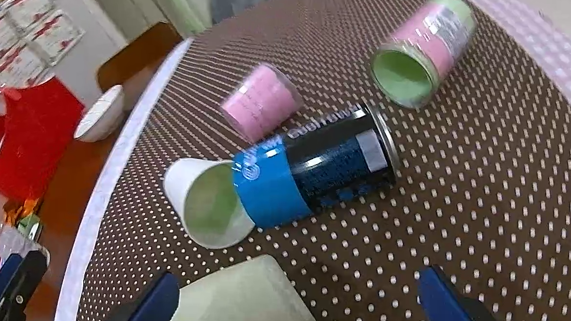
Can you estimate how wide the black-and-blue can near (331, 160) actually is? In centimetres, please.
The true width of the black-and-blue can near (331, 160) is 6.0cm.
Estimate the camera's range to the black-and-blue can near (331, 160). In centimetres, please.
The estimated depth of the black-and-blue can near (331, 160) from the camera is 19.4cm.
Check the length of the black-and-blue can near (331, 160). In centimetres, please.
Physically, the black-and-blue can near (331, 160) is about 11.2cm in length.
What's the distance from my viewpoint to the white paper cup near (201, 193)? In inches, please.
The white paper cup near (201, 193) appears at a camera distance of 8.9in.
